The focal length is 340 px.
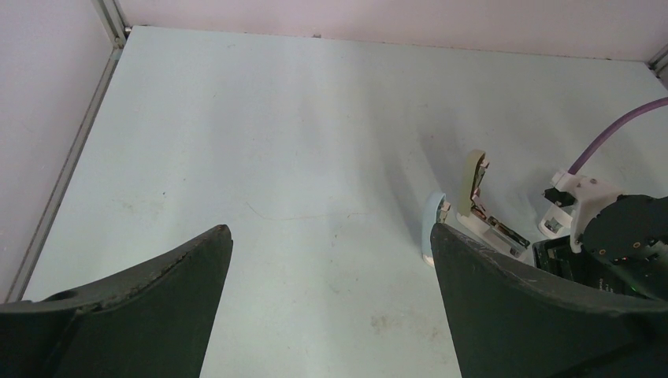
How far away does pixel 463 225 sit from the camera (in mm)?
481

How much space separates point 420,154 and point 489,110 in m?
0.189

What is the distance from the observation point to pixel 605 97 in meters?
0.690

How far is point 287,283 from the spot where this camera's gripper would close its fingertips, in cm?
28.0

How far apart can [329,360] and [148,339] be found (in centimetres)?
32.6

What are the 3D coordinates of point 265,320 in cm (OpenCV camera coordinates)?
(-8.1, 14.8, 38.2)

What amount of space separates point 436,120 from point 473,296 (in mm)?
522

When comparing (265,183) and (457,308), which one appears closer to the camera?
(457,308)

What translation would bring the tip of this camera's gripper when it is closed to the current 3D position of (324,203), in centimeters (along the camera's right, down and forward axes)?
(-1.4, 0.1, 32.1)

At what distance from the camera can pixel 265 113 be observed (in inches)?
21.40

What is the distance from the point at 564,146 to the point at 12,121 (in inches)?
32.33

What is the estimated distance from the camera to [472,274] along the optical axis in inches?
4.13

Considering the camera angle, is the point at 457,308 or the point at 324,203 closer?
the point at 457,308

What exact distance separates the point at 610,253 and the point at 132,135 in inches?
22.44

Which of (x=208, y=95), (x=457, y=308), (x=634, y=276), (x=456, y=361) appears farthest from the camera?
(x=208, y=95)

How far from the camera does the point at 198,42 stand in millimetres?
616

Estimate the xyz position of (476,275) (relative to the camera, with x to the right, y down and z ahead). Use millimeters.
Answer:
(42, 26, 102)

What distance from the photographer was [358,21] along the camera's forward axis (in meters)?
0.656

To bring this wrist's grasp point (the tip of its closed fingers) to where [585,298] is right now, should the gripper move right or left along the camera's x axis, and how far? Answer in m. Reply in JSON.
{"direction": "right", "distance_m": 0.053}

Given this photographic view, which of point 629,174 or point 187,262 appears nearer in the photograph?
point 187,262

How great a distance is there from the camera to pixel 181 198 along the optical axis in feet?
1.474

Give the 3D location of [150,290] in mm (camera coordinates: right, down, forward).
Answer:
(-46, 25, 83)

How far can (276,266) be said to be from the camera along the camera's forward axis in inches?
16.39

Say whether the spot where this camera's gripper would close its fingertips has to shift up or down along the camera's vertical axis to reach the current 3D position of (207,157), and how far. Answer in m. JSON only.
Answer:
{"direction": "up", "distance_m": 0.064}

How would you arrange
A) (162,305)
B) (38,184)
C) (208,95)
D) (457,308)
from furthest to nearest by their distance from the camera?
(208,95), (38,184), (457,308), (162,305)

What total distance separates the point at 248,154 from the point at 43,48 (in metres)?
0.308

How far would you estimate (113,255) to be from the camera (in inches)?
15.77
